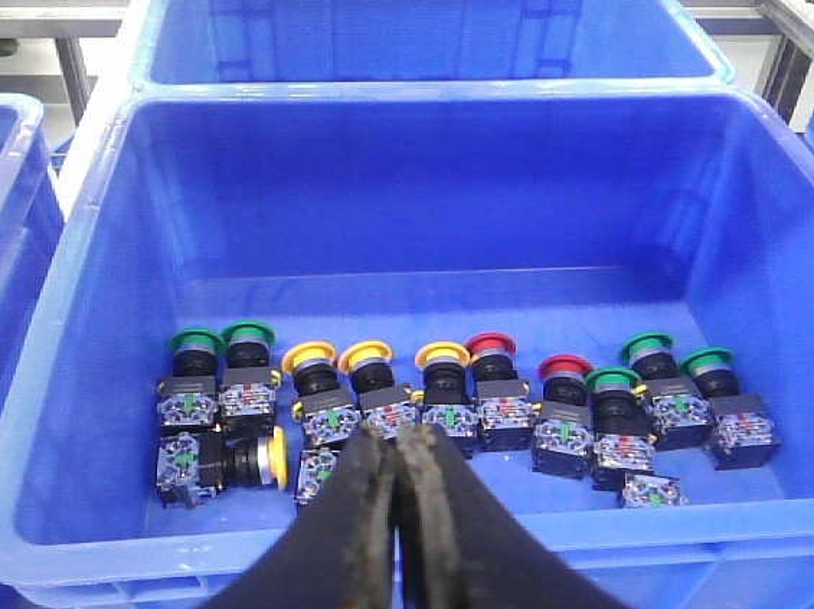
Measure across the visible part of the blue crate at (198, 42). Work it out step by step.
Actual size ≈ 41.9 cm
Opposite edges: (140, 43), (707, 38)
Apparent size = √((707 − 140)² + (43 − 38)²) = 567 px
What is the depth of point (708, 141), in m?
0.50
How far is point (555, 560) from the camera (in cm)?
7.4
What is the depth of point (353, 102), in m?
0.46
